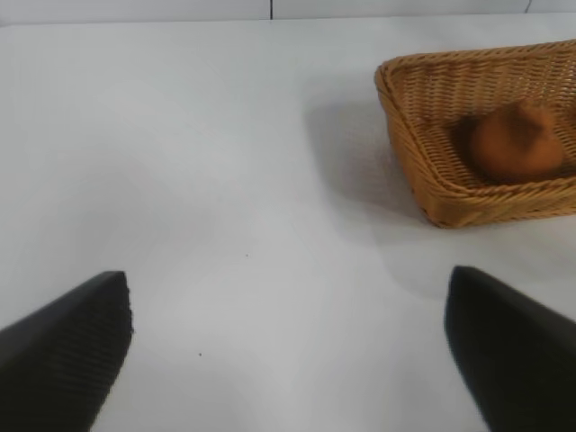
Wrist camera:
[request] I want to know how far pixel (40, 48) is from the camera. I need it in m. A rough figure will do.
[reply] 0.61
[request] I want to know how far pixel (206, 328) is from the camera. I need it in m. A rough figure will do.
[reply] 0.38
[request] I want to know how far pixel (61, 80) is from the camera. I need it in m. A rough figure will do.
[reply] 0.57
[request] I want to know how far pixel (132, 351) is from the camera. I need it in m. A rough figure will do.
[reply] 0.37
